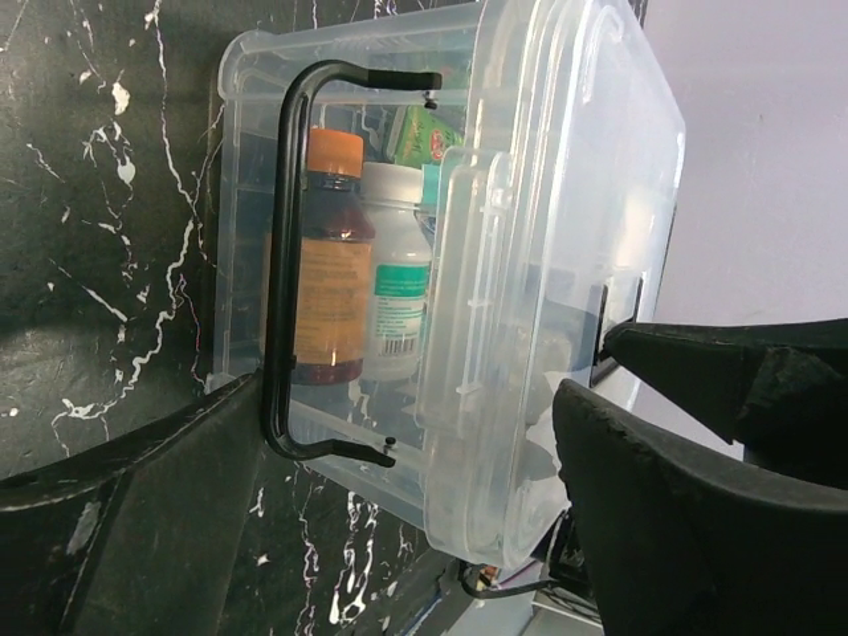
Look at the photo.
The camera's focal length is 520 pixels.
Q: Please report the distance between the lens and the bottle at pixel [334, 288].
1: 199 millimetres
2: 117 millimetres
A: 1
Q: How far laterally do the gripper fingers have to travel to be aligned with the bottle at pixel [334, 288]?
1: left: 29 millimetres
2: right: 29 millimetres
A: 1
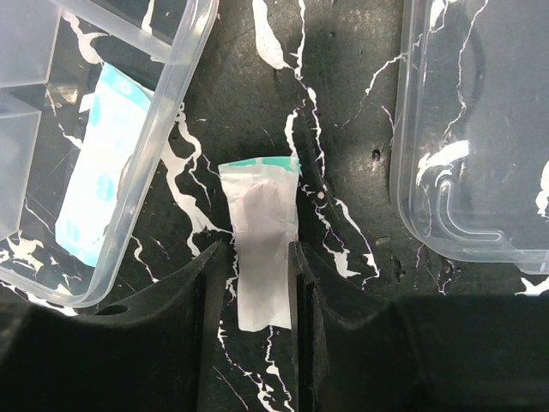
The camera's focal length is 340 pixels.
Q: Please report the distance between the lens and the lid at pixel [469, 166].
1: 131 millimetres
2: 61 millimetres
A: 1
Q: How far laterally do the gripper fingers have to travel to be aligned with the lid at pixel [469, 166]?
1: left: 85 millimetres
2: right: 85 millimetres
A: 2
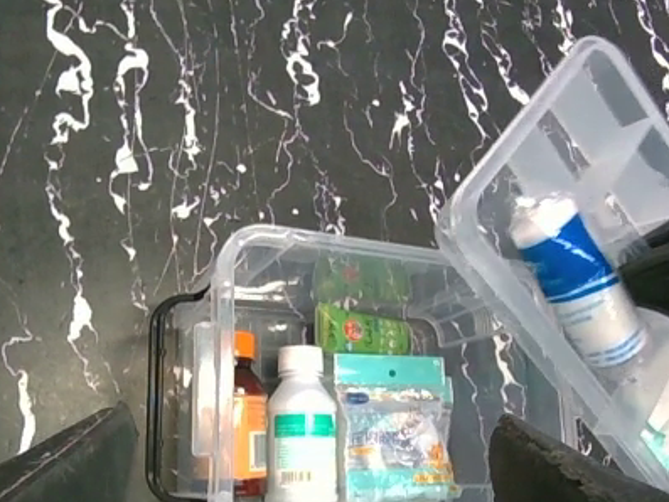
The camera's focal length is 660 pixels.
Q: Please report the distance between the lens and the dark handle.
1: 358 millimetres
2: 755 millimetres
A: 1
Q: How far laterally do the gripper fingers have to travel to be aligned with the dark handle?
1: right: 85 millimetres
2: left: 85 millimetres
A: 2
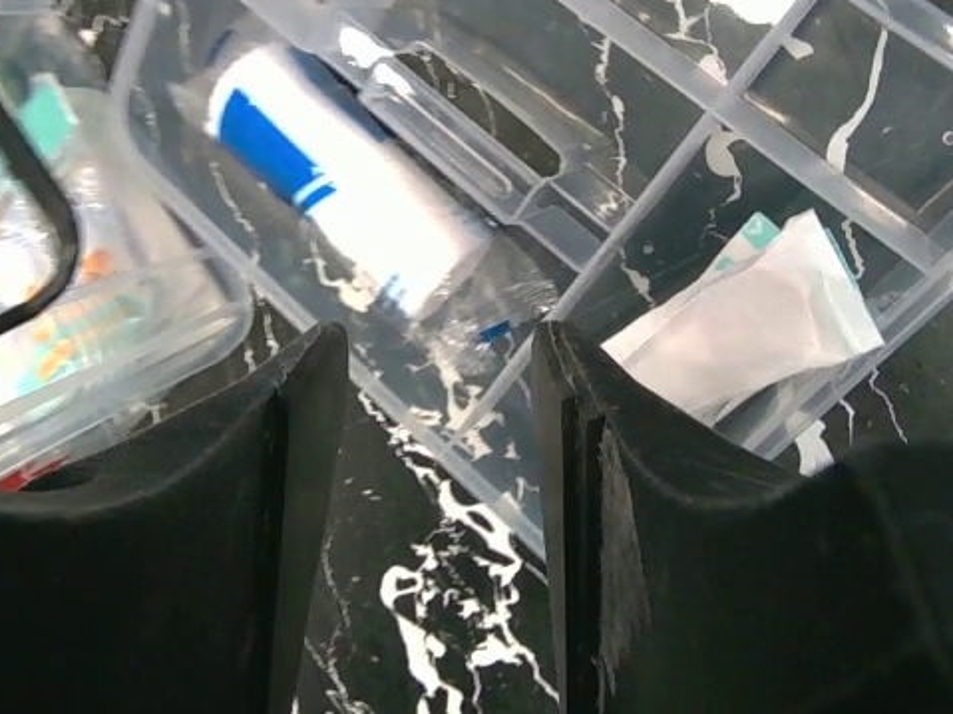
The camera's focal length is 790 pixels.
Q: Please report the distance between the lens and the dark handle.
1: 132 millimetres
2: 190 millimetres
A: 2
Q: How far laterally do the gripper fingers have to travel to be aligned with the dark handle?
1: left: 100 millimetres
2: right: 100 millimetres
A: 1
